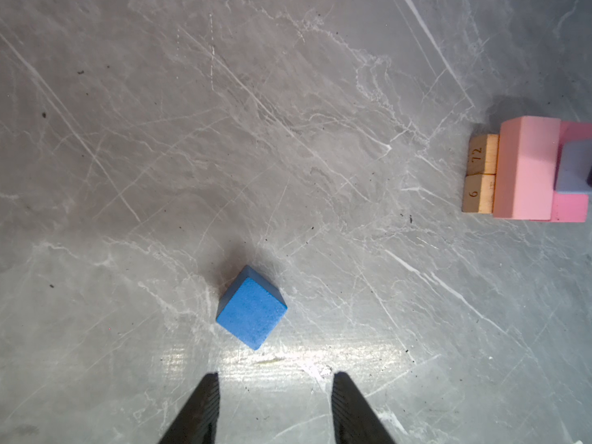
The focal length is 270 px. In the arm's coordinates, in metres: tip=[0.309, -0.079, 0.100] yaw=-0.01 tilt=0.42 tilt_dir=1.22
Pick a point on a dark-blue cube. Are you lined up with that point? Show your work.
Dark-blue cube: at (252, 306)
Going straight down, the gripper lands at: (257, 322)
Offset right in the picture ≈ -0.003 m
Offset up in the picture ≈ 0.009 m
Picture right, in the arm's axes = (cos(yaw), sin(yaw)) = (cos(-0.01), sin(-0.01)) = (1.000, -0.010)
Picture up, in the arm's axes = (-sin(yaw), cos(yaw)) = (0.010, 1.000)
Move = offset right × picture right + offset up × picture up = -0.003 × (1.000, -0.010) + 0.009 × (0.010, 1.000) = (-0.003, 0.009) m
Goal = tip + move = (0.309, -0.079) + (-0.003, 0.009) = (0.306, -0.070) m
Length of the move = √((-0.003)² + 0.009²) = 0.009 m
Lined up (within 0.02 m)? 0.009 < 0.02, so yes
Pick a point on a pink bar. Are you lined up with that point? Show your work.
Pink bar: at (527, 154)
Going straight down, the gripper lands at: (257, 322)
Offset right in the picture ≈ 0.170 m
Offset up in the picture ≈ 0.093 m
Picture right, in the arm's axes = (cos(yaw), sin(yaw)) = (cos(-0.01), sin(-0.01)) = (1.000, -0.010)
Picture up, in the arm's axes = (-sin(yaw), cos(yaw)) = (0.010, 1.000)
Move = offset right × picture right + offset up × picture up = 0.170 × (1.000, -0.010) + 0.093 × (0.010, 1.000) = (0.171, 0.091) m
Goal = tip + move = (0.309, -0.079) + (0.171, 0.091) = (0.480, 0.012) m
Length of the move = √(0.171² + 0.091²) = 0.194 m
Lined up (within 0.02 m)? 0.194 ≥ 0.02, so no
